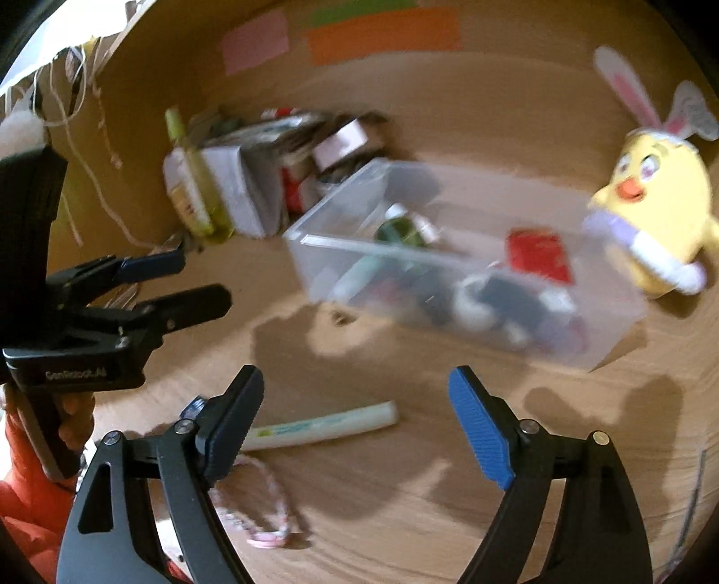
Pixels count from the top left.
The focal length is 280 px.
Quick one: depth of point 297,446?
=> Roughly 16.1 centimeters
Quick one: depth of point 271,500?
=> Roughly 13.4 centimeters
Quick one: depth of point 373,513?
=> Roughly 12.4 centimeters
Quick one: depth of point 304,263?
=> Roughly 21.7 centimeters
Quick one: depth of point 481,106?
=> Roughly 25.6 centimeters
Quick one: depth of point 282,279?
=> Roughly 28.9 centimeters
